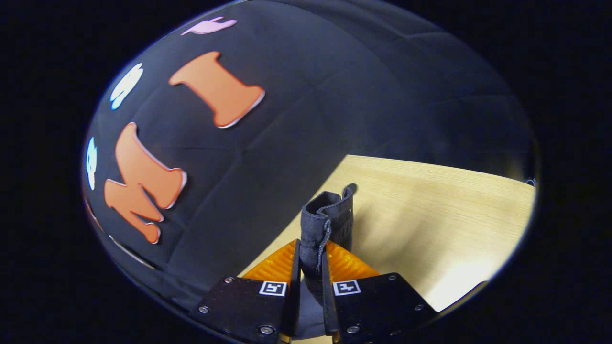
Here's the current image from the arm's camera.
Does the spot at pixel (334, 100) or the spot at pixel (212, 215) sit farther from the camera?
That would be the spot at pixel (334, 100).

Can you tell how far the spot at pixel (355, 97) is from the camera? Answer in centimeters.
Looks like 48.1 centimetres.

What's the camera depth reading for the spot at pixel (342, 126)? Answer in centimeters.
Maybe 53.2 centimetres.

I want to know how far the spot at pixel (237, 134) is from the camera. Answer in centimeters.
I'd estimate 37.8 centimetres.

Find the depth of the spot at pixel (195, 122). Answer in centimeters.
I'd say 31.0 centimetres.

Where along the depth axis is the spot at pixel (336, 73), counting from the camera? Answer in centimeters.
Depth: 42.5 centimetres.

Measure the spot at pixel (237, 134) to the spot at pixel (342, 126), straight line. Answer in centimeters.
Around 36.5 centimetres.

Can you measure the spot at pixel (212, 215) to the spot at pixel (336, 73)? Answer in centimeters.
Looks like 68.9 centimetres.

